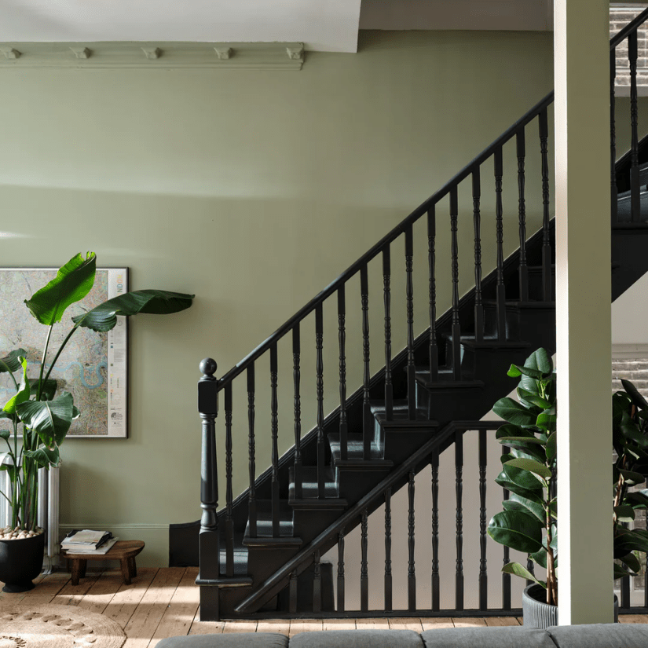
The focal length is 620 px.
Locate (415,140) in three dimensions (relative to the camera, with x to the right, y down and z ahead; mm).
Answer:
(618, -1236, 4188)

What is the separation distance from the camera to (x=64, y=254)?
4.14 meters

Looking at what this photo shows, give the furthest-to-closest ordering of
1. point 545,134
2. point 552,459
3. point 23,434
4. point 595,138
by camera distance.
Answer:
point 23,434
point 545,134
point 552,459
point 595,138

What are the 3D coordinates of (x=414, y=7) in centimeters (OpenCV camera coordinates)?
(60, -211, 415)

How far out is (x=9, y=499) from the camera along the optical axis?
145 inches

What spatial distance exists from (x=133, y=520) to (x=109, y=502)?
197 millimetres

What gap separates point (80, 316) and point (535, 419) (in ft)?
9.29

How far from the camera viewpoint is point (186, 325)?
414 centimetres

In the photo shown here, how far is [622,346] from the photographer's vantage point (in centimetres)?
397

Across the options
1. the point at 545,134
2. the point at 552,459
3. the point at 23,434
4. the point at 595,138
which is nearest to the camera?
the point at 595,138

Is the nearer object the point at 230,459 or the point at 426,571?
the point at 230,459

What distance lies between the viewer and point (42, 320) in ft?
11.9

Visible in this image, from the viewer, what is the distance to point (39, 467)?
3.58 metres

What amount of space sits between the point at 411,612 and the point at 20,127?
3.83m

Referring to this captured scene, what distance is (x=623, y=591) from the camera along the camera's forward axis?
3.14 m

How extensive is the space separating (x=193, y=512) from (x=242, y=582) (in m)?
1.13

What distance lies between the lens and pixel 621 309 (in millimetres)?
3908

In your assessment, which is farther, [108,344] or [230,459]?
[108,344]

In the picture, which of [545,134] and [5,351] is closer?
[545,134]

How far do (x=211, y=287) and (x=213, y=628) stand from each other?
2.07 meters

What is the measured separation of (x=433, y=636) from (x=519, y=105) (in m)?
3.68

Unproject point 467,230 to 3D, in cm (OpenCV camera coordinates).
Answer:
(96, -62, 416)

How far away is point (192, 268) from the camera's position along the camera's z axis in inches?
163
